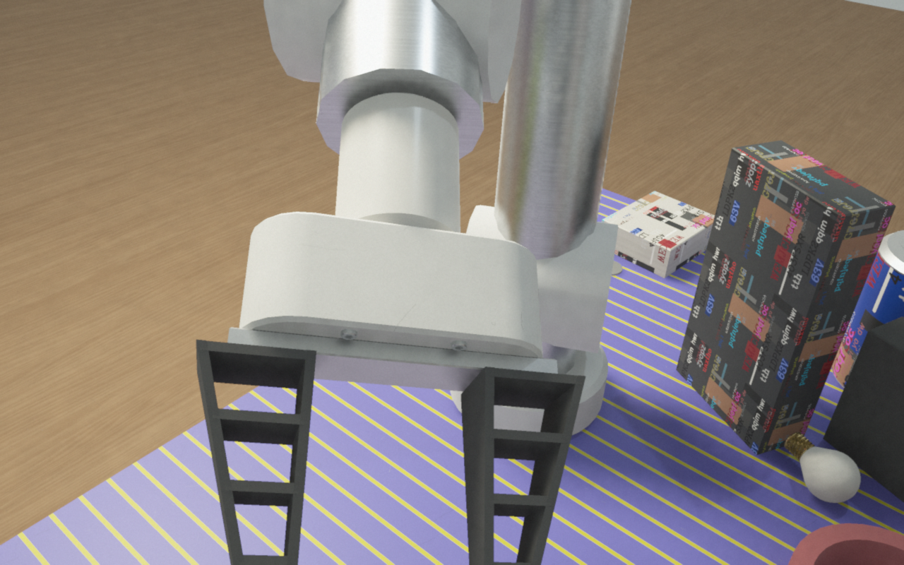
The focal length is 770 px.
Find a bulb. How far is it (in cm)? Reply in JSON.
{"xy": [825, 470], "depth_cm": 45.3}
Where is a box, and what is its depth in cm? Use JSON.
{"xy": [660, 233], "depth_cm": 67.1}
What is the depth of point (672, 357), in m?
0.577
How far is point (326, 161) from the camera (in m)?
2.483
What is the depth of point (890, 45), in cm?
372.6
